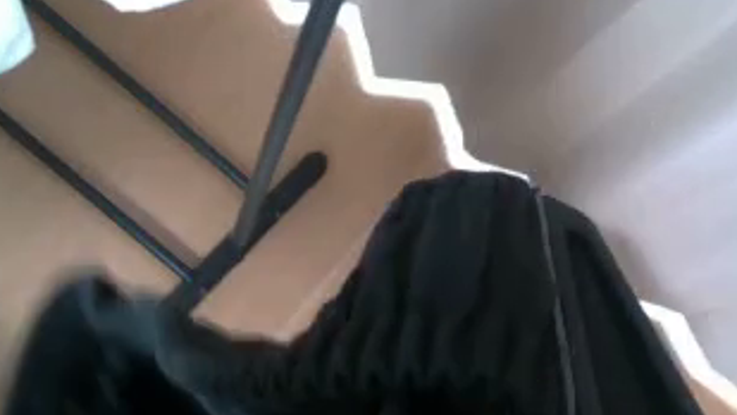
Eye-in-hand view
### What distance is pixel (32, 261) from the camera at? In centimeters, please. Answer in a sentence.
The depth of pixel (32, 261) is 111 centimeters.

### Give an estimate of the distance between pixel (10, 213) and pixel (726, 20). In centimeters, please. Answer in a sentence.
From pixel (10, 213) to pixel (726, 20) it is 95 centimeters.

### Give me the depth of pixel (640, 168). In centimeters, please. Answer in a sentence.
The distance from the camera to pixel (640, 168) is 105 centimeters.

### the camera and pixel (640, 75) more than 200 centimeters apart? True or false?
False.

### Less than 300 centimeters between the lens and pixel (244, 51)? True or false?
True.

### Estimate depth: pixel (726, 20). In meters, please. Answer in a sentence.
Seen from the camera, pixel (726, 20) lies at a depth of 0.79 meters.

